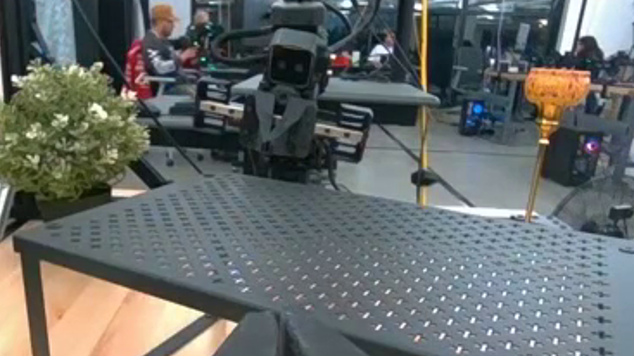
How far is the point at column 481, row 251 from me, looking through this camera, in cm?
34.4
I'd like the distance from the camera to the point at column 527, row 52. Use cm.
541.7
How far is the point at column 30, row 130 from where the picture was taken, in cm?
52.7
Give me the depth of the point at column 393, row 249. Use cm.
33.6
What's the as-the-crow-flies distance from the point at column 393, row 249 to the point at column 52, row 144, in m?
0.374
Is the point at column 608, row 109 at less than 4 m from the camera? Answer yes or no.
no
